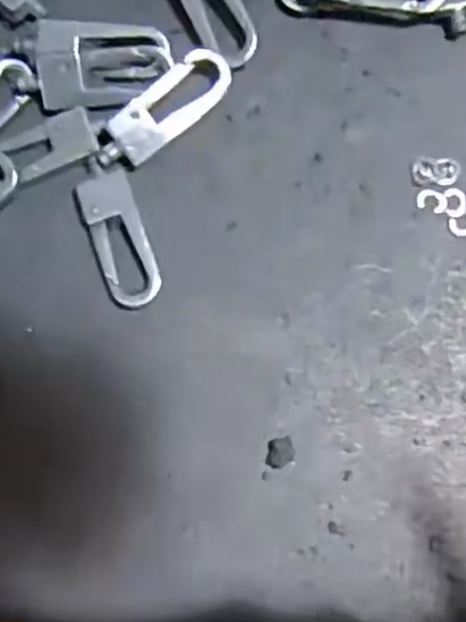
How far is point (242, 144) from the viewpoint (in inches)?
8.43

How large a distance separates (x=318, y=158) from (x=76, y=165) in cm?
6.9

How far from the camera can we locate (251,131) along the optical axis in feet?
0.704

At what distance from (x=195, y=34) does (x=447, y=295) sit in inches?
4.08

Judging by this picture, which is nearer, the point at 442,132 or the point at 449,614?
the point at 449,614

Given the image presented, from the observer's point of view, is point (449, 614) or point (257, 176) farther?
point (257, 176)

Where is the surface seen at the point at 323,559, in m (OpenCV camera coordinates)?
(0.025, 0.067, 0.196)

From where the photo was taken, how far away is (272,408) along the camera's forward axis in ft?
0.666

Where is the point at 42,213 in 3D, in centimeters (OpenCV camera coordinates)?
(-5.5, -2.8, 21.1)

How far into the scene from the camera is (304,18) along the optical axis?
0.219 metres

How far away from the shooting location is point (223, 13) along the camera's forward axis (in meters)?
0.216

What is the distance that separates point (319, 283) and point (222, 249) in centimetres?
2.9

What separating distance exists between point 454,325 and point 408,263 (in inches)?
0.83

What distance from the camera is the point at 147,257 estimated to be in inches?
8.12

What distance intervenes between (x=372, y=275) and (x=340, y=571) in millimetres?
82

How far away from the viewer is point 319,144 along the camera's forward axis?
0.702 feet

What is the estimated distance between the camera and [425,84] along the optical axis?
21.5 cm

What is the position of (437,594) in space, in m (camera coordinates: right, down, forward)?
(0.054, 0.075, 0.194)

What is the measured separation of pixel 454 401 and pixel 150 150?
11.0 cm

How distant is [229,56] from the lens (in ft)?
0.706
